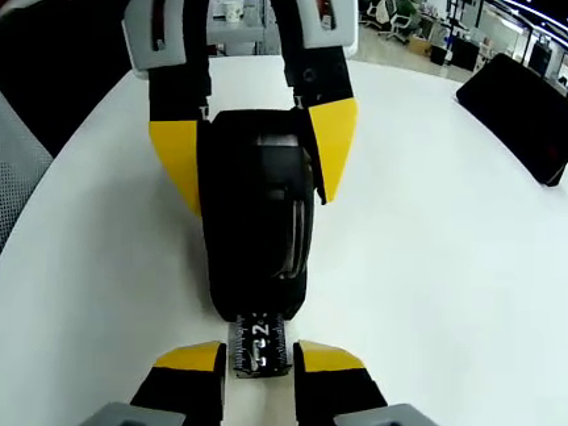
Please determine how far apart the surface at column 132, row 94 and the blade @ column 257, row 345 are.
Options: 36.7 cm | 8.2 cm | 13.5 cm | 22.2 cm
=> 36.7 cm
Depth estimate for the tape @ column 260, row 207, please.
Options: 9.8 cm | 19.8 cm
=> 9.8 cm
How far do you reckon the surface at column 417, row 384 is from the tape @ column 260, row 207?
Options: 12.6 cm | 21.6 cm
=> 12.6 cm
